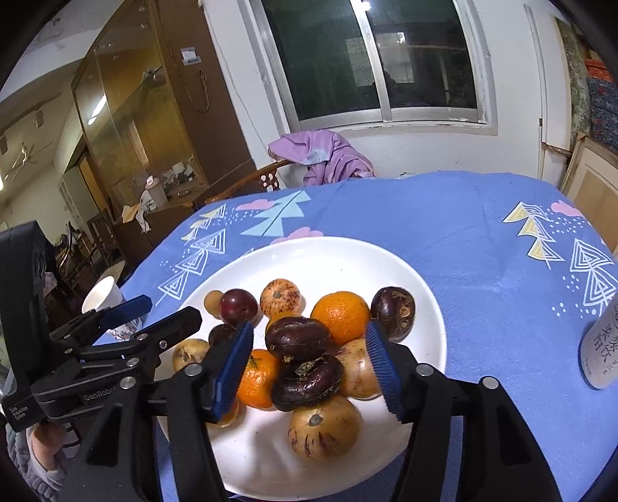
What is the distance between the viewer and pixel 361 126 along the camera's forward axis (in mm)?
1118

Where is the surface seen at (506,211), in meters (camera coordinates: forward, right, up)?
(0.262, 0.295, 0.078)

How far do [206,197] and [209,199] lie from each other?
0.10 meters

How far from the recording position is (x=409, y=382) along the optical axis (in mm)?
72

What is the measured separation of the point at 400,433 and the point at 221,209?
537mm

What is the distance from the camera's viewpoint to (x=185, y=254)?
40.7 centimetres

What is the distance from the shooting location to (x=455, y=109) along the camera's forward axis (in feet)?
2.85

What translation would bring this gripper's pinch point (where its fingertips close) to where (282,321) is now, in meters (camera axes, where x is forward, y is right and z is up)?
(0.020, -0.019, -0.001)

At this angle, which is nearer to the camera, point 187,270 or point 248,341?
point 248,341

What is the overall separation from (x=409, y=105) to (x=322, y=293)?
4.020 ft

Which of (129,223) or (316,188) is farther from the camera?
(129,223)

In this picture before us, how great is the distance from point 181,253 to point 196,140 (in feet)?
2.61

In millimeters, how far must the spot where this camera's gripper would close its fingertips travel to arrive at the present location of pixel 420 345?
87

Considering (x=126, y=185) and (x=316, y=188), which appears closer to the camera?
(x=316, y=188)

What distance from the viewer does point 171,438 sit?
0.132 feet

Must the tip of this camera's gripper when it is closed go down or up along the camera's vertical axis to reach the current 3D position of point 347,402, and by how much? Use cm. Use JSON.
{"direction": "down", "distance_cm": 4.7}

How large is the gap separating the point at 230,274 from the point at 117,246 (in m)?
1.71

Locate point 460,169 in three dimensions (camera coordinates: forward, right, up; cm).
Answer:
(96.6, 76.4, 47.7)

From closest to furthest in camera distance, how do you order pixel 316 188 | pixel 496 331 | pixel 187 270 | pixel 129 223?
1. pixel 496 331
2. pixel 187 270
3. pixel 316 188
4. pixel 129 223

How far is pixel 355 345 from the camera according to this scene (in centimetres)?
14.8

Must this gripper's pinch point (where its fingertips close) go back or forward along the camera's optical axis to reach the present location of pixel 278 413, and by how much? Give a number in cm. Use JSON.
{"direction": "forward", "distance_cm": 2.4}

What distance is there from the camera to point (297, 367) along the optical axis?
0.430 feet

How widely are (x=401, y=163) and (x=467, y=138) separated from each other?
1.271ft

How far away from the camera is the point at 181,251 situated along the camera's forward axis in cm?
42.4

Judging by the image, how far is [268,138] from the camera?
1218mm

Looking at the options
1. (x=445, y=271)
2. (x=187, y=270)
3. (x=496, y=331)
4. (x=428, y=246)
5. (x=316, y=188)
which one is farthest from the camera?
(x=316, y=188)

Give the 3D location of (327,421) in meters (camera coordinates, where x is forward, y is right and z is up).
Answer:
(0.112, 0.009, -0.089)
